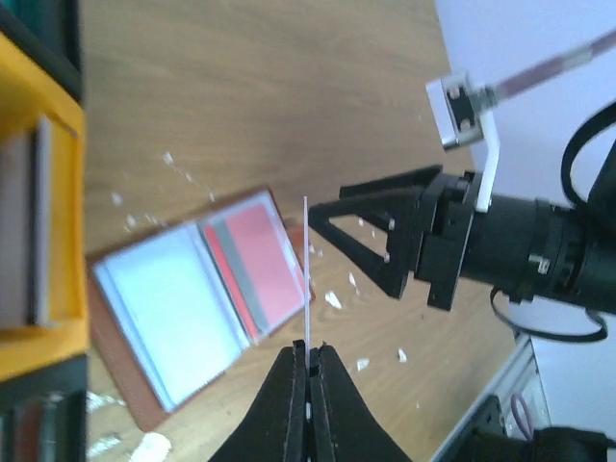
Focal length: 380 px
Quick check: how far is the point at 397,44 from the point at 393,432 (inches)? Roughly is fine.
~19 in
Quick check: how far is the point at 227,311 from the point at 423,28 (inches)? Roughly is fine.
~22 in
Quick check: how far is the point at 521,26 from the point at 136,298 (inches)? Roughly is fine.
~27 in
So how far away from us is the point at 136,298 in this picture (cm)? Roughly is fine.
~21 cm
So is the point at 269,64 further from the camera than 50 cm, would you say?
No
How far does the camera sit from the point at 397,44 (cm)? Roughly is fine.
~51 cm
